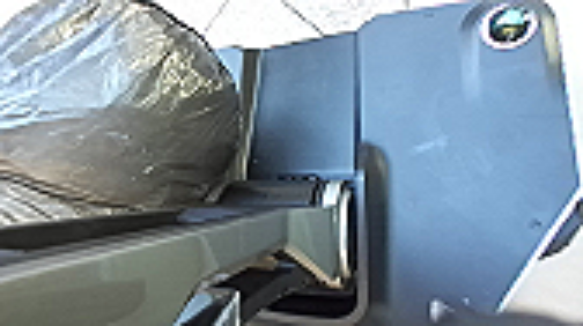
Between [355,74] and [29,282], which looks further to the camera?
[355,74]

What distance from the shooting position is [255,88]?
576 mm

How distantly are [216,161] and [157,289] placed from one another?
216 mm

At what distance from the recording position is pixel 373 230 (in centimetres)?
38.7

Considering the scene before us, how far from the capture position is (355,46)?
50.6cm

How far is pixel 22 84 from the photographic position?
250 millimetres

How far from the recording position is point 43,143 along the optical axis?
0.248m

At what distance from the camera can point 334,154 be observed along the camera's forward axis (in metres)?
0.470

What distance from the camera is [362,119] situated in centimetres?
44.1

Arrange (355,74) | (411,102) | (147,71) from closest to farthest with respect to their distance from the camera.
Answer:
1. (147,71)
2. (411,102)
3. (355,74)

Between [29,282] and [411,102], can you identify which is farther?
[411,102]

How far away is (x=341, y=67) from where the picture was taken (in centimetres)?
51.0

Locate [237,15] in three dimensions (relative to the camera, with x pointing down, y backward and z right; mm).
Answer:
(-385, -818, -137)

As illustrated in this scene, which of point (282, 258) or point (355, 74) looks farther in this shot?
point (355, 74)

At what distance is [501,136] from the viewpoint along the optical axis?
0.371 m

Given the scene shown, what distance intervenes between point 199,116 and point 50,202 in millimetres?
144

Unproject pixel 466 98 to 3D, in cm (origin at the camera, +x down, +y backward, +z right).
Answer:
(-8.0, -39.0, 22.0)

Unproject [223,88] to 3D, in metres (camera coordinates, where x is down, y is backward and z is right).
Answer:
(-0.077, -0.324, -0.069)

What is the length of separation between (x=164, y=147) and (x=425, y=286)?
1.061 feet

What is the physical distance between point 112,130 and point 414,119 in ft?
1.131

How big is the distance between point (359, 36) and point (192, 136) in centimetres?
31.8

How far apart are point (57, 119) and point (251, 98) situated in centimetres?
34.9

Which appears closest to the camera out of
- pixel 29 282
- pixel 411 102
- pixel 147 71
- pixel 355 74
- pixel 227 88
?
pixel 29 282
